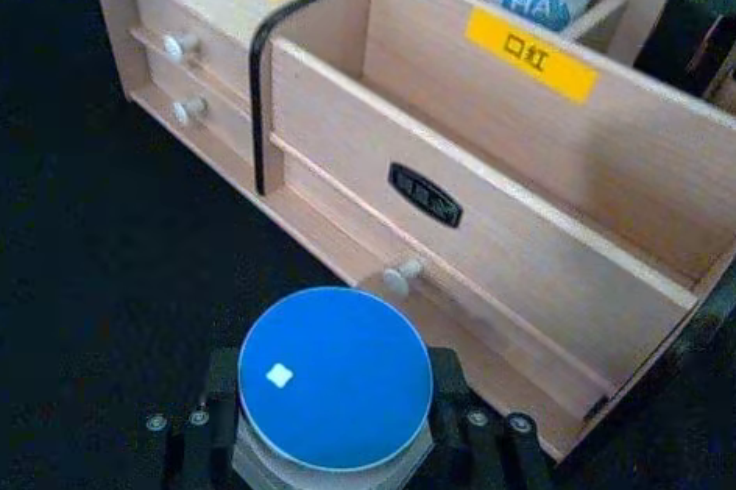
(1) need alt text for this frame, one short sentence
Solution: A gripper holds a round blue-topped object in front of a wooden desk organizer.
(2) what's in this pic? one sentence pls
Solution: A wrist-camera view shows black gripper fingers around an object with a round, shiny blue top, next to a light wooden organizer with small drawers and pale knobs on a dark surface.
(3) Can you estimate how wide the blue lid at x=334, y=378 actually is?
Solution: 4.7 cm
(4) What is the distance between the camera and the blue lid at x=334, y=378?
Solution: 15.2 cm
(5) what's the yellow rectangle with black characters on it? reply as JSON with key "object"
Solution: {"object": "label"}
